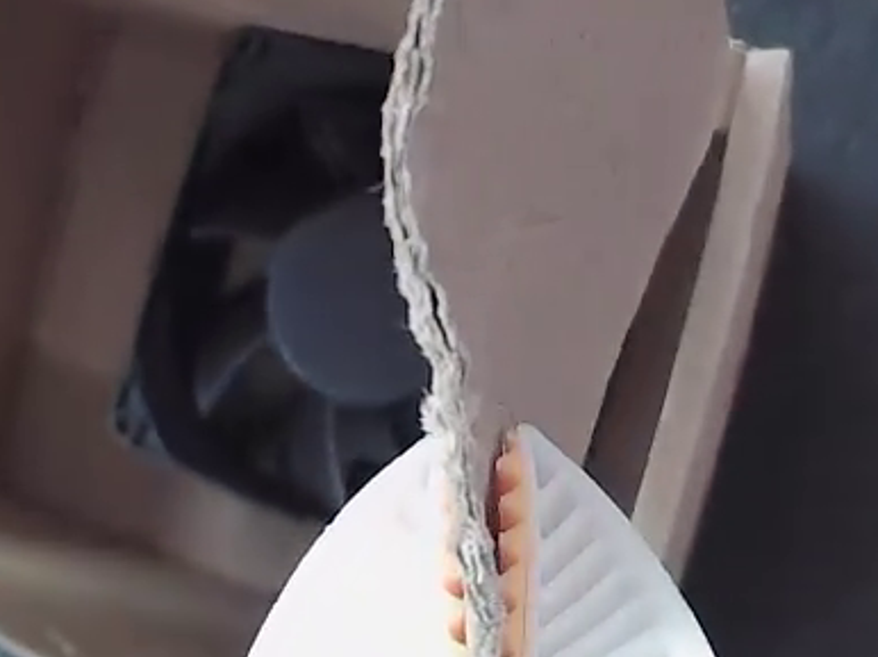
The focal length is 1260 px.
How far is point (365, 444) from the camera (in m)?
0.26
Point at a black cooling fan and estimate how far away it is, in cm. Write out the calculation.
Pixel: (278, 376)
Edges: (248, 493), (372, 53)
Span in the image = sqrt((372 - 248)^2 + (493 - 53)^2) = 457 px
True span: about 9.7 cm
Depth = focal length * true span / span in the image = 1260 * 9.7 / 457 = 26.7 cm
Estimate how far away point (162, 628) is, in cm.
22.7
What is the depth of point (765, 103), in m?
0.17
